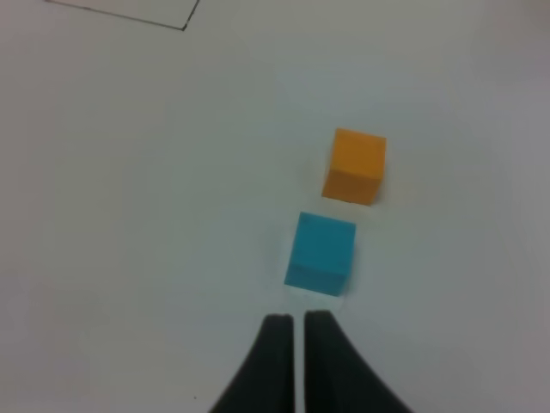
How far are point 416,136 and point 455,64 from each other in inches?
4.43

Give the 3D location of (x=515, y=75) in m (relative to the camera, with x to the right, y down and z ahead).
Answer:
(0.240, -0.134, 0.519)

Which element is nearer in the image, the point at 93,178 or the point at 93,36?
the point at 93,178

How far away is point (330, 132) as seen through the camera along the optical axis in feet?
1.492

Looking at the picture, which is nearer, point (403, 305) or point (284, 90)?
point (403, 305)

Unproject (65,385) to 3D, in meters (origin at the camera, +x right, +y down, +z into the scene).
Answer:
(-0.126, 0.106, 0.317)

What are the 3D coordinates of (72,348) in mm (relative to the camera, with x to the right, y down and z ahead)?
(-127, 87, 330)

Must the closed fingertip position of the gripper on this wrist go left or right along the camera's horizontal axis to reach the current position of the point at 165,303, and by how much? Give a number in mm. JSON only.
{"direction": "left", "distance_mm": 78}

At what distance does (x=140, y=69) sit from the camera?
0.475m

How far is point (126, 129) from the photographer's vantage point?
0.433 metres

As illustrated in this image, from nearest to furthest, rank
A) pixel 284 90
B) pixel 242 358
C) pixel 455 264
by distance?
pixel 242 358
pixel 455 264
pixel 284 90

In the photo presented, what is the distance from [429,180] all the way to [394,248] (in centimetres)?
7.7

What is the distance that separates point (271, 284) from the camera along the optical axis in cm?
36.8

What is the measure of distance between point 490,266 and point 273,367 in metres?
0.344

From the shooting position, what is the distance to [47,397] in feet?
1.024

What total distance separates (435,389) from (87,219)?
0.880 ft

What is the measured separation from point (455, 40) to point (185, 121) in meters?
0.300

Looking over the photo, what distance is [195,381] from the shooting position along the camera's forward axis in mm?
325

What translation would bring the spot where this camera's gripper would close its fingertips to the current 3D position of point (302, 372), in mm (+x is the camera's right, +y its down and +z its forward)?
(2, 3, -11)

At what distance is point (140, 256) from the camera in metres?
0.370

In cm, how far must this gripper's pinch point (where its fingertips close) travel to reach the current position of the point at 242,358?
22.7

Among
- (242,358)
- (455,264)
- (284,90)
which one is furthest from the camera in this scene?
(284,90)

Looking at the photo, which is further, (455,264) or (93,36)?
(93,36)

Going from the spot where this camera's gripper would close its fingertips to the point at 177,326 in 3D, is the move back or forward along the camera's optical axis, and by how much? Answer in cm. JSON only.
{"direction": "forward", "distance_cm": 22.4}

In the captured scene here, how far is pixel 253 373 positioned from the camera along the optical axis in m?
0.089

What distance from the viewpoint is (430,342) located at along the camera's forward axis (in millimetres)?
355

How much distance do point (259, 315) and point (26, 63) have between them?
31.4 centimetres
